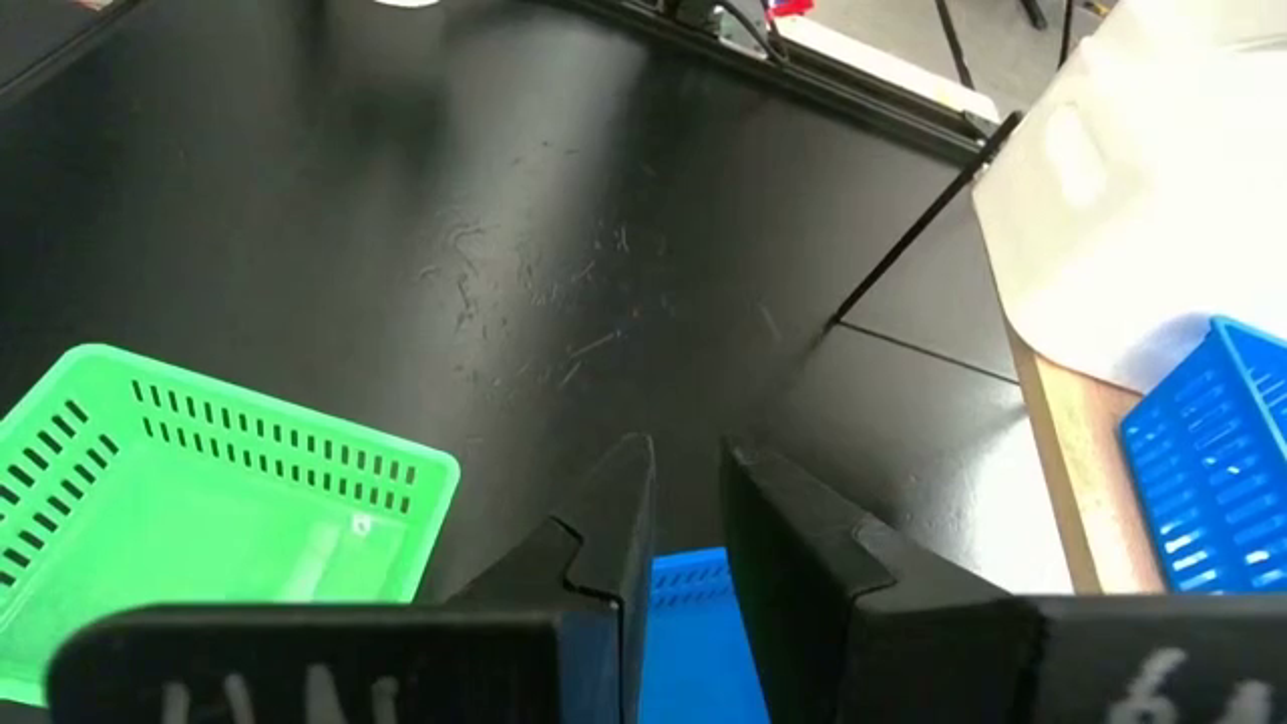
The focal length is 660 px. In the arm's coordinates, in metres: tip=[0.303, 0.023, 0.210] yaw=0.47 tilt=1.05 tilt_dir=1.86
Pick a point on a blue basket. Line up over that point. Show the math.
Blue basket: pixel (1203, 445)
Where the gripper would land: (513, 715)
Gap right in the image ≈ 0.212 m
Gap up in the image ≈ 0.068 m
Image right, in the arm's axes = (cos(yaw), sin(yaw)) = (cos(0.47), sin(0.47)) = (0.892, 0.453)
Image up, in the arm's axes = (-sin(yaw), cos(yaw)) = (-0.453, 0.892)
Move = gap right × image right + gap up × image up = 0.212 × (0.892, 0.453) + 0.068 × (-0.453, 0.892) = (0.158, 0.157) m
Target = tip + move = (0.303, 0.023) + (0.158, 0.157) = (0.461, 0.180) m
Length of the move = √(0.158² + 0.157²) = 0.223 m
Lined up already (within 0.02 m)? 0.223 ≥ 0.02, so no
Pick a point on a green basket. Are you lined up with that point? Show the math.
Green basket: pixel (194, 491)
Where the gripper would land: (513, 715)
Gap right in the image ≈ -0.148 m
Gap up in the image ≈ 0.075 m
Image right, in the arm's axes = (cos(yaw), sin(yaw)) = (cos(0.47), sin(0.47)) = (0.892, 0.453)
Image up, in the arm's axes = (-sin(yaw), cos(yaw)) = (-0.453, 0.892)
Move = gap right × image right + gap up × image up = -0.148 × (0.892, 0.453) + 0.075 × (-0.453, 0.892) = (-0.166, 0.000) m
Target = tip + move = (0.303, 0.023) + (-0.166, 0.000) = (0.137, 0.023) m
Length of the move = √((-0.166)² + 0.000²) = 0.166 m
Lined up (within 0.02 m)? 0.166 ≥ 0.02, so no
